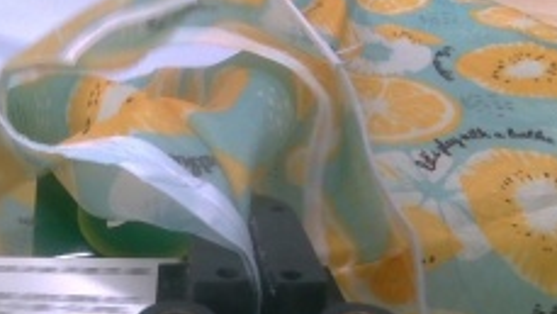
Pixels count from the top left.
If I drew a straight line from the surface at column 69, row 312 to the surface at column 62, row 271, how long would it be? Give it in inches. 0.6 inches
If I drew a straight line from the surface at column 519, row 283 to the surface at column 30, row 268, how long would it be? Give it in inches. 5.4 inches
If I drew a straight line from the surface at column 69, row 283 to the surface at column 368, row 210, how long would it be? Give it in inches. 3.5 inches
